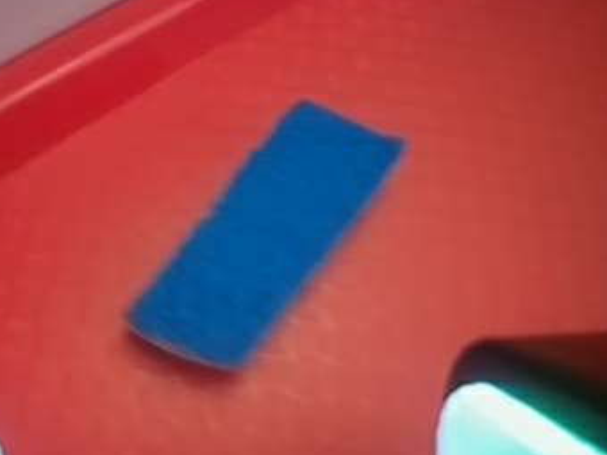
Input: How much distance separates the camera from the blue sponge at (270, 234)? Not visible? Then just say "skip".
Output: 0.150 metres.
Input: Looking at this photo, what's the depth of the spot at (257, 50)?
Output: 0.172 metres.
